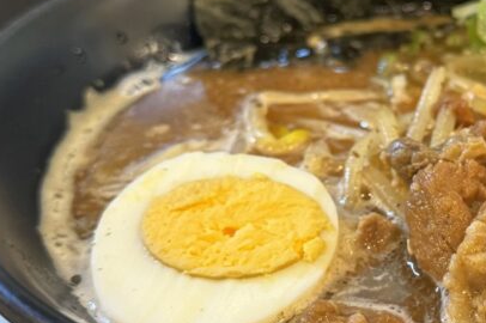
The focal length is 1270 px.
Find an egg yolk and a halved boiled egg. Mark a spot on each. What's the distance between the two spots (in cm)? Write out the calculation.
Egg yolk: at (234, 226), depth: about 25.0 cm
Halved boiled egg: at (213, 250), depth: about 24.4 cm
Offset across the image: about 0.5 cm
Depth offset = 25.0 - 24.4 = 0.6 cm
Total distance = sqrt(offset across the image^2 + depth offset^2) = sqrt(0.5^2 + 0.6^2) = 0.8 cm
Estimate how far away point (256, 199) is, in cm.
25.6
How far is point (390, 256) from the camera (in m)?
0.25
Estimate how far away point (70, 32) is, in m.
0.29
